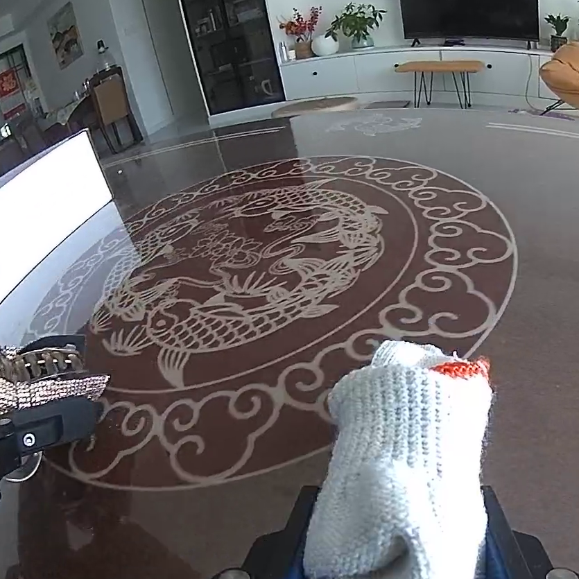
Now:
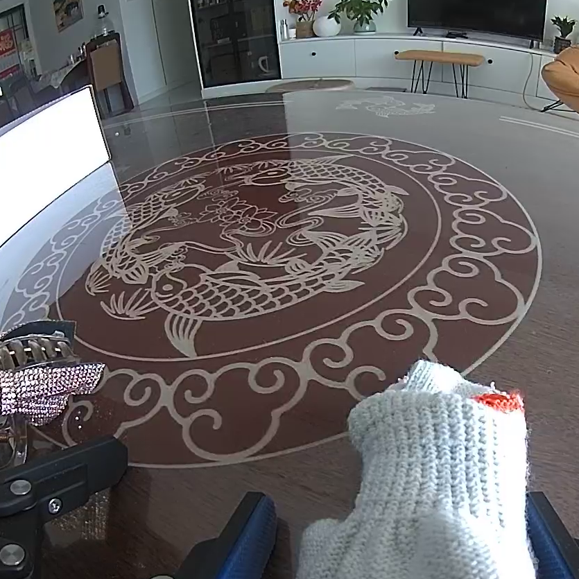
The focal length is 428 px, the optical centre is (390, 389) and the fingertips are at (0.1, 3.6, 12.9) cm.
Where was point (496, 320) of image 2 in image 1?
[465, 333]
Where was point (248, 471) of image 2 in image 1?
[226, 491]
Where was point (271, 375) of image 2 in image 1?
[249, 401]
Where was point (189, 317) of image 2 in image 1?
[179, 350]
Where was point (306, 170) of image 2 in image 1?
[291, 198]
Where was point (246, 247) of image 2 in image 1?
[232, 279]
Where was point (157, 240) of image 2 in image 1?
[153, 277]
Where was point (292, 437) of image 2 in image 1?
[265, 458]
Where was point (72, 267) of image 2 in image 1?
[78, 307]
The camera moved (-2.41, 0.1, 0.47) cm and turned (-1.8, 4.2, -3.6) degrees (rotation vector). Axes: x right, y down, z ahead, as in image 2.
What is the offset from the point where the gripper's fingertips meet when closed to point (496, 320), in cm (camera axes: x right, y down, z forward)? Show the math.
Match in image 1: (465, 333)
Lens distortion: small
With the camera's turn undone = (465, 333) rotated by (1.8, -4.2, 3.6) degrees = (437, 324)
Shift in x = 437 − 496 = -59 px
Pixels from centre = 437 − 390 = 47 px
Depth = (focal length × move right − pixels from centre × move ahead) / shift = (428 × (-2.41) − 47 × 0.47) / (-59) = (-1031.48 − 22.09) / (-59) = -1053.57 / (-59) = 17.9 cm
Right of the camera ≈ 4.6 cm
Down from the camera ≈ -2.9 cm
Offset = (right, down, depth) − fingertips = (4.6, -2.9, 17.9) − (0.1, 3.6, 12.9) = (4.5, -6.5, 5.0) cm
If I closed now, would that point be between the fingertips? no
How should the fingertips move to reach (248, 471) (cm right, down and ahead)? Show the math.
Match in image 1: (226, 491)
Lens distortion: too large to triangulate
Depth ≈ 13.2 cm
Right of the camera ≈ -4.6 cm
Down from the camera ≈ 2.7 cm
Offset = (right, down, depth) − fingertips = (-4.6, 2.7, 13.2) − (0.1, 3.6, 12.9) = (-4.7, -0.9, 0.3) cm
If I closed now, would that point be between the fingertips? maybe
